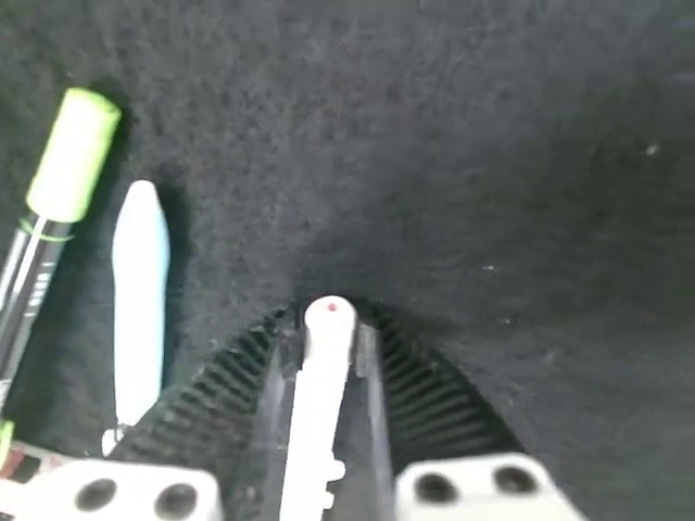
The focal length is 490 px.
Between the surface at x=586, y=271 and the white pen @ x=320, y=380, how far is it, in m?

~0.068 m

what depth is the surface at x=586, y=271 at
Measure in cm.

~10.8 cm

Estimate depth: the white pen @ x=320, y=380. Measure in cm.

~12.7 cm

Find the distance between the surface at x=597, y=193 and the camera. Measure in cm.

~9.8 cm

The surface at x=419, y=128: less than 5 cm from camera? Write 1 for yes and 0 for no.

0

